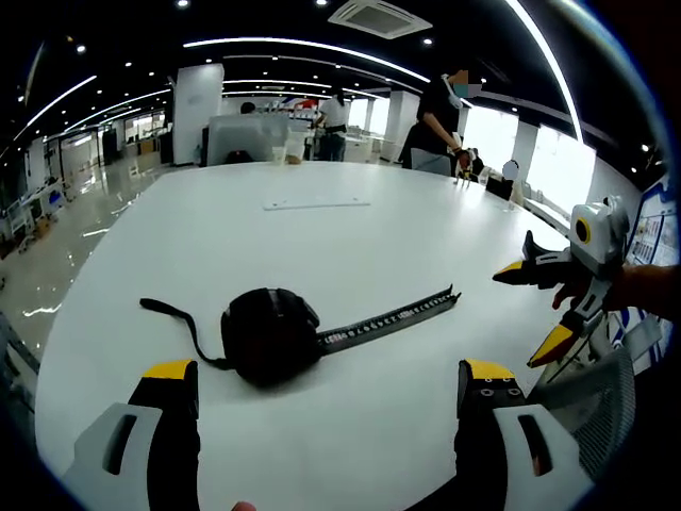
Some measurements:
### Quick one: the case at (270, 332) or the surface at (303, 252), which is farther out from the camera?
Farther: the surface at (303, 252)

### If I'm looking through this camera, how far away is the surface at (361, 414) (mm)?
Close to 175 millimetres.

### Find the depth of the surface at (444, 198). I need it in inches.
Around 34.1 inches.

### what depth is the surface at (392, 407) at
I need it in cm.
Around 18.2 centimetres.

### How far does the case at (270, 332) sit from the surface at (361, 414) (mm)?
That's roughly 118 millimetres.

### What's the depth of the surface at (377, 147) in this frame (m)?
5.484 metres from the camera.

